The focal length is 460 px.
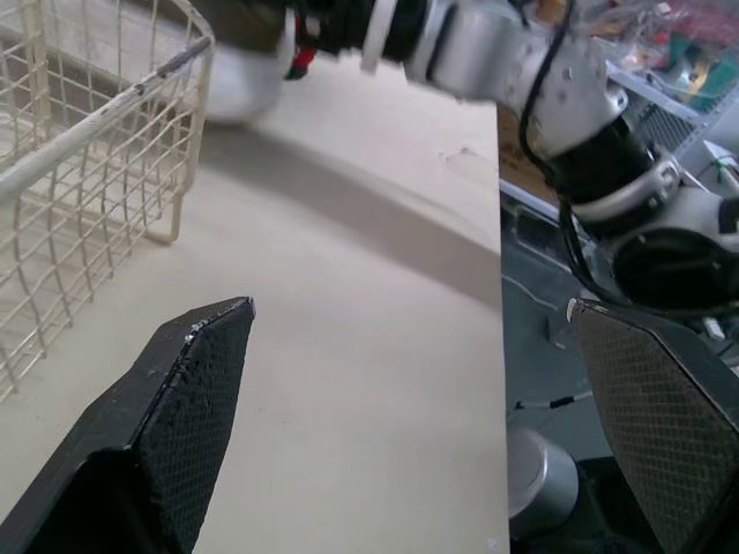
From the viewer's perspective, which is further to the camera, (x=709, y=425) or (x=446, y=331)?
(x=446, y=331)

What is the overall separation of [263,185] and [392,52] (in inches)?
4.44

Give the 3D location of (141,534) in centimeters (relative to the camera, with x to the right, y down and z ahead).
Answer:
(-3.1, 3.5, 6.0)

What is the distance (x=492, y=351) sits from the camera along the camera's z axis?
0.900 ft

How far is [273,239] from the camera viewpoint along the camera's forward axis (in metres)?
0.264

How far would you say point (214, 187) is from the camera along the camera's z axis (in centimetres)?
27.3

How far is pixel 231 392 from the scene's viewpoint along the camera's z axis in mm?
86

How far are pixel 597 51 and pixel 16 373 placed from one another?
328 millimetres

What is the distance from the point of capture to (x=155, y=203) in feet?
0.792

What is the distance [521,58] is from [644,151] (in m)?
0.097

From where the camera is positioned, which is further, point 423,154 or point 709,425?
point 423,154

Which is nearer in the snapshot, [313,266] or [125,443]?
[125,443]

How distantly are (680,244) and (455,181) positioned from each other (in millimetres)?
184

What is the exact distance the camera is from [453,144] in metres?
0.452

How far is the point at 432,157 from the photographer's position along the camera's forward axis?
16.29 inches

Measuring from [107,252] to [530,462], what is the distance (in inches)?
12.69

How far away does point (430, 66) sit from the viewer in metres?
0.275

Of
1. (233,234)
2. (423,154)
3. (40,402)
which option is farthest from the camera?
(423,154)

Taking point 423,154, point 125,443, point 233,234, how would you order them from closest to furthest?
1. point 125,443
2. point 233,234
3. point 423,154

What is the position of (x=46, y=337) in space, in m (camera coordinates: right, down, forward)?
(-0.130, 0.025, 0.180)

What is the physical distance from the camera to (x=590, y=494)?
346mm

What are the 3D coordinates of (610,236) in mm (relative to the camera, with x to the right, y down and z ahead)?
(160, -27, 302)

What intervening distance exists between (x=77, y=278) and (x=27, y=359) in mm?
41
